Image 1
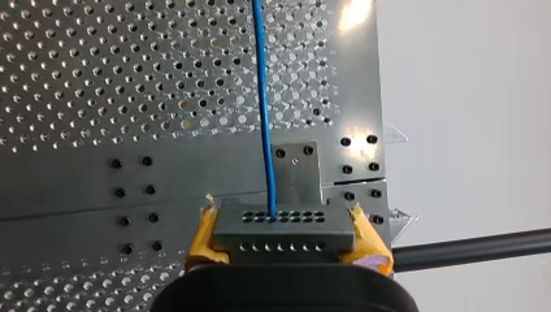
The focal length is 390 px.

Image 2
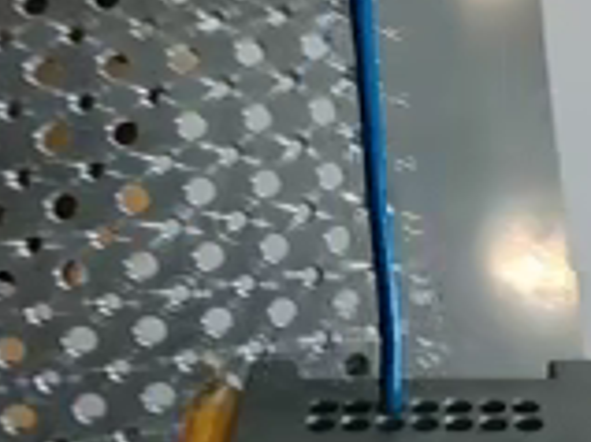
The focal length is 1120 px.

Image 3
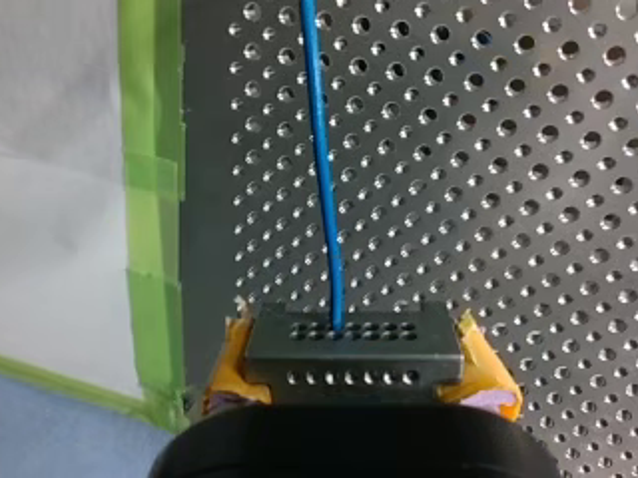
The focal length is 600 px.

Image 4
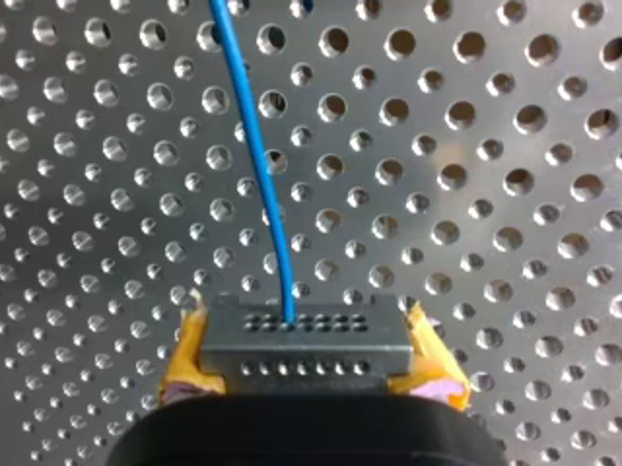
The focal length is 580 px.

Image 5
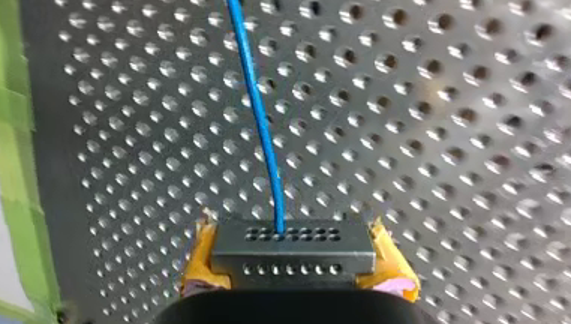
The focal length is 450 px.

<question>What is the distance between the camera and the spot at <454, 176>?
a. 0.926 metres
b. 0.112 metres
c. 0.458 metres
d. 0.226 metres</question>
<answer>d.</answer>
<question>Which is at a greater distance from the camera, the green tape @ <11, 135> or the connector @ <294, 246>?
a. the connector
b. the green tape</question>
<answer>b.</answer>
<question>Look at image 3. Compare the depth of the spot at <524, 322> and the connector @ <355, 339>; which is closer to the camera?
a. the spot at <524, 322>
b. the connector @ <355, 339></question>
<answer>b.</answer>
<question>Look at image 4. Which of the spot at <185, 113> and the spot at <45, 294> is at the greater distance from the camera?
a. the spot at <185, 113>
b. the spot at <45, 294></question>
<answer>b.</answer>
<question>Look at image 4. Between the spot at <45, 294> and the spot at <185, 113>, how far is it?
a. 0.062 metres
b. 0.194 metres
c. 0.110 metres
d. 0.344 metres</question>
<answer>c.</answer>
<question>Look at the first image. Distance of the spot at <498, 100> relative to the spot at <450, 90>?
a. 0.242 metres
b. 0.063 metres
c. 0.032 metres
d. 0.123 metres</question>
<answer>b.</answer>
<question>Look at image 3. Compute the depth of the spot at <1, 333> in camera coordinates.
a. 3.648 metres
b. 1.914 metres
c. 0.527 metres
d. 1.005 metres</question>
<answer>c.</answer>
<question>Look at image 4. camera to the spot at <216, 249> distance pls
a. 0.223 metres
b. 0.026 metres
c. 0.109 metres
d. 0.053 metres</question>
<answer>a.</answer>
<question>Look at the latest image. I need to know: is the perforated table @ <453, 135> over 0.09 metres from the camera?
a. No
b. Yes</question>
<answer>b.</answer>
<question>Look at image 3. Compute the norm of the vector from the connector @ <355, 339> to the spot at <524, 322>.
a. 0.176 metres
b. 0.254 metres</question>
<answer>b.</answer>
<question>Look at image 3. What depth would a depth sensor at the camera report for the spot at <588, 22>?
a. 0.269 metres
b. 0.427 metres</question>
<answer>a.</answer>
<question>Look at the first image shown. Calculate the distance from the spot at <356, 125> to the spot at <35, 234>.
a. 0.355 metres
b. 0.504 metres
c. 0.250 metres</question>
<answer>a.</answer>
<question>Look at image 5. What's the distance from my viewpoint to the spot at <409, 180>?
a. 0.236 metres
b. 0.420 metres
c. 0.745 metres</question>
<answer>a.</answer>
